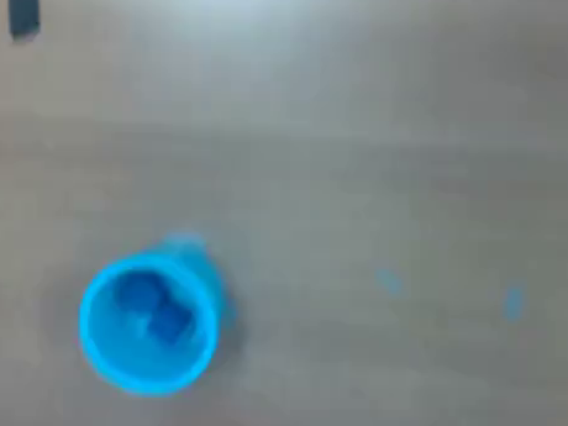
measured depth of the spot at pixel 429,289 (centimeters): 57.1
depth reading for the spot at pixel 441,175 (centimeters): 54.9
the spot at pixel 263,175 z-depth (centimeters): 56.3
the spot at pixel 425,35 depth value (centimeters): 52.7
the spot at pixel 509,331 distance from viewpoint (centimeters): 57.3
